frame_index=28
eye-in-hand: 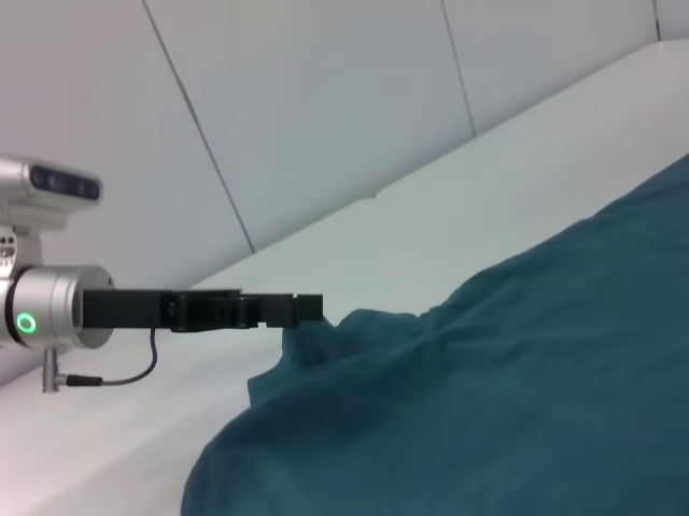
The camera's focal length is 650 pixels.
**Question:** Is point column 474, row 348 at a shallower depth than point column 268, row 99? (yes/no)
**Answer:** Yes.

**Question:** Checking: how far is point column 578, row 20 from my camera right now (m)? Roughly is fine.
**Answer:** Approx. 1.02 metres.

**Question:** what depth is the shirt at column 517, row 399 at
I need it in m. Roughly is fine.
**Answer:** Approx. 0.41 metres.

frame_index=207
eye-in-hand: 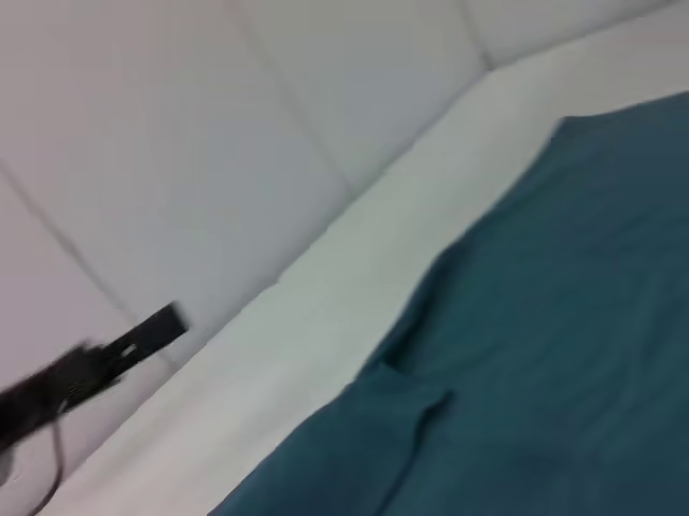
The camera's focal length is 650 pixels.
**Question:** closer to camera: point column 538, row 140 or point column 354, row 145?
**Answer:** Point column 538, row 140.

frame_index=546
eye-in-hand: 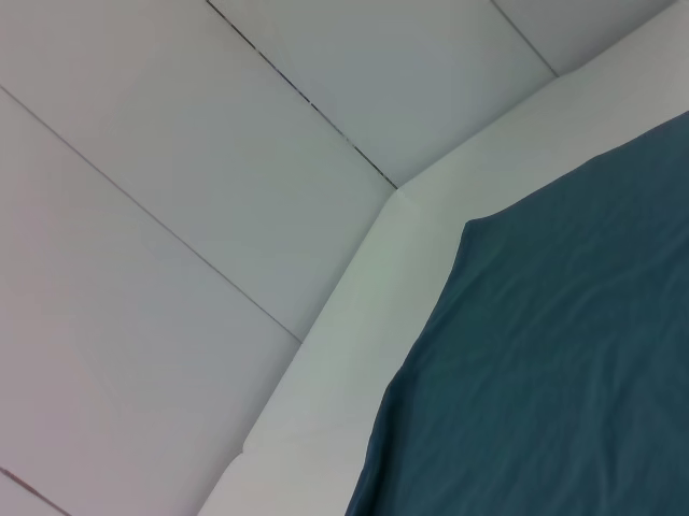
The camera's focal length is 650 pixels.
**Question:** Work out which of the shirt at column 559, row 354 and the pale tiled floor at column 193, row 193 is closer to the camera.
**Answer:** The shirt.

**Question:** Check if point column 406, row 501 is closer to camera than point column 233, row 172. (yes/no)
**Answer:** Yes.

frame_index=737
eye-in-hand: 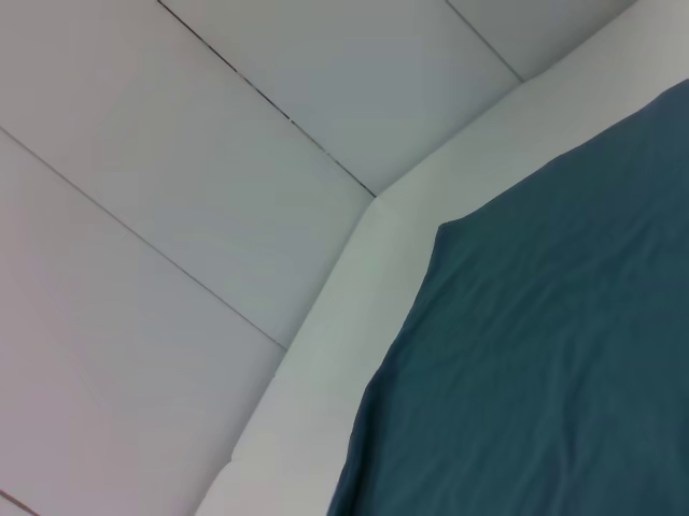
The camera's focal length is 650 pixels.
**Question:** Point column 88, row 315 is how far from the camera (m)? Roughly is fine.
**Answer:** Approx. 0.91 metres.

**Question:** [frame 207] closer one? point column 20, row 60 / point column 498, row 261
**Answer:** Point column 498, row 261.

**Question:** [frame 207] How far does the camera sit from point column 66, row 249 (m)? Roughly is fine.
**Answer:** Approx. 0.82 metres.

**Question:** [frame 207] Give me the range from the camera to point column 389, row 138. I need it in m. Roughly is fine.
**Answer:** Approx. 1.09 metres.

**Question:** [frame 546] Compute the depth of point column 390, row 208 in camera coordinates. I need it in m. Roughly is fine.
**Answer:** Approx. 1.19 metres.

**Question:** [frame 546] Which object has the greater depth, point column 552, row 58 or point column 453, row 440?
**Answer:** Point column 552, row 58.

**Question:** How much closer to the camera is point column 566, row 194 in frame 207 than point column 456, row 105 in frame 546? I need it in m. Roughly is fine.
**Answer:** 0.43 metres.

